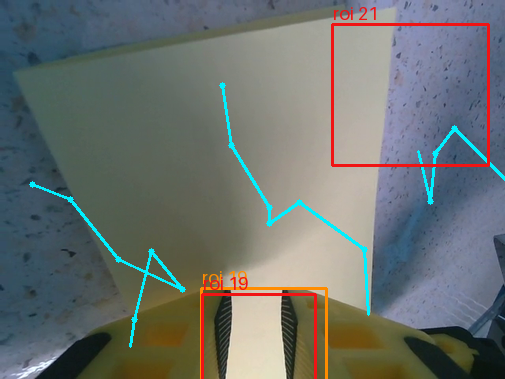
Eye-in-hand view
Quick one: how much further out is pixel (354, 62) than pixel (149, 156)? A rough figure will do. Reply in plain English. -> 30 millimetres.
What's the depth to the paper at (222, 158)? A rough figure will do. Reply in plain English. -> About 89 millimetres from the camera.
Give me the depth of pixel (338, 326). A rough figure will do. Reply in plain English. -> 69 millimetres or so.
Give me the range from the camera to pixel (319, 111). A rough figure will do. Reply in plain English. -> That's 105 millimetres.
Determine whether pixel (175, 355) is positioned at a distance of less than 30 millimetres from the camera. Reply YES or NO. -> NO
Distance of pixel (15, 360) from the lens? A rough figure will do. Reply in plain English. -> I'd say 76 millimetres.
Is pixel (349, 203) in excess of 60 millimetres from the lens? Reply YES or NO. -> YES
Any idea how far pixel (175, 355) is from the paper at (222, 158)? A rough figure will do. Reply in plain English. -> I get 51 millimetres.
